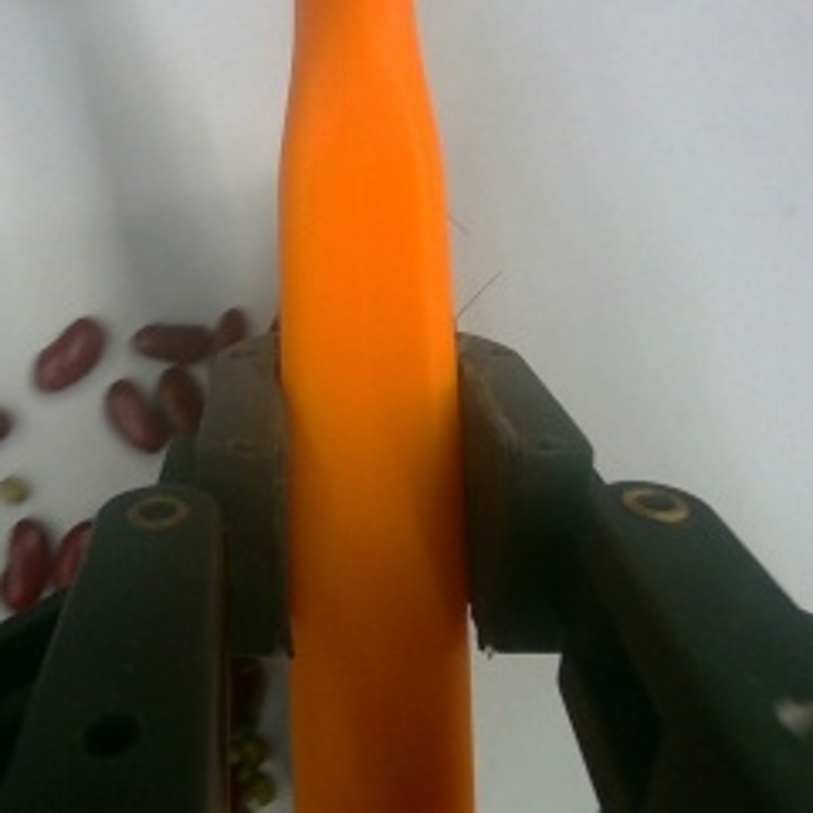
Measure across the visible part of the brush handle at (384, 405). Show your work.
True size ≈ 2.0 cm
Edges: (288, 409), (460, 403)
Size in pixels = √((460 − 288)² + (409 − 403)²) = 172 px
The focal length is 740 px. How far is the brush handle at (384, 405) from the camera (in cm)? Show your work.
Distance from the camera = focal length × true size / size in pixels = 740 × 2.0 / 172 = 8.6 cm
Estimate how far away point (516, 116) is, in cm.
17.9
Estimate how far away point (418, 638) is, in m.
0.08
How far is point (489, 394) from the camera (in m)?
0.08
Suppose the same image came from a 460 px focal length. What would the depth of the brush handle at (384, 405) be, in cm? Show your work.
Distance from the camera = focal length × true size / size in pixels = 460 × 2.0 / 172 = 5.3 cm
